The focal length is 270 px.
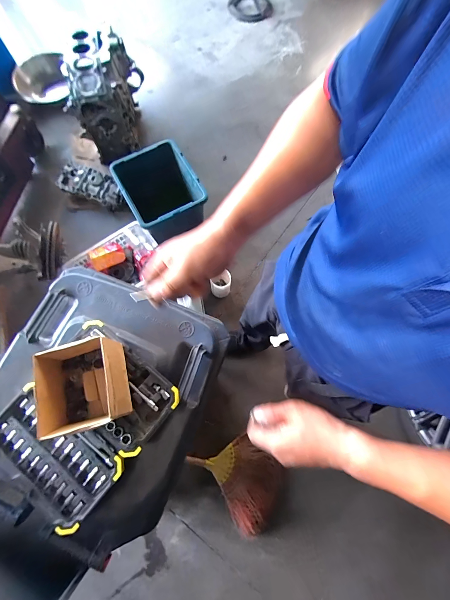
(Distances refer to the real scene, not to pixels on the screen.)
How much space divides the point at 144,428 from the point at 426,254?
0.53 meters

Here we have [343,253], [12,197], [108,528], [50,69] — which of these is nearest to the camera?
[343,253]

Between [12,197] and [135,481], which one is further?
[12,197]

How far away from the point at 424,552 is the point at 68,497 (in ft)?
4.63

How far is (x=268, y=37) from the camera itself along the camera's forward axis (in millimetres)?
2019

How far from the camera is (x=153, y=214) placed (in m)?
1.50

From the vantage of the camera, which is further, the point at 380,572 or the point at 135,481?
the point at 380,572

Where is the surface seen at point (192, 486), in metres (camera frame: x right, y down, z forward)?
(-0.148, 0.861, 1.242)

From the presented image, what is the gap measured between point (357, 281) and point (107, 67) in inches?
67.88

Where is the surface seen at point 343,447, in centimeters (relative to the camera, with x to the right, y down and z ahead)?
(14.4, 18.0, 32.9)

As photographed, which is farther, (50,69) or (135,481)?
(50,69)

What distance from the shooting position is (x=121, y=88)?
140.0 centimetres

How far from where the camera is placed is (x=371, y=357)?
0.28 m

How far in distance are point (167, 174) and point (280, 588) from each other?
6.453 ft

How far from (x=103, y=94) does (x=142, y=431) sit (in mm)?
1542

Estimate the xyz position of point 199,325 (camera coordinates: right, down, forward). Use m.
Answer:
(-0.059, 0.059, 0.639)

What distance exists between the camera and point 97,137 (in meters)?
1.50

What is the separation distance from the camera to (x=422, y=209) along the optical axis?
18.9cm

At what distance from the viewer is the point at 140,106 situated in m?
1.79

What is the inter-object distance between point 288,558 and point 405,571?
457 millimetres

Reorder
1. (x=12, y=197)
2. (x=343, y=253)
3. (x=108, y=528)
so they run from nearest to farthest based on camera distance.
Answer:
1. (x=343, y=253)
2. (x=108, y=528)
3. (x=12, y=197)

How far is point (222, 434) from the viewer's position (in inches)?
48.08

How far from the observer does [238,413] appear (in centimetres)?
124.5
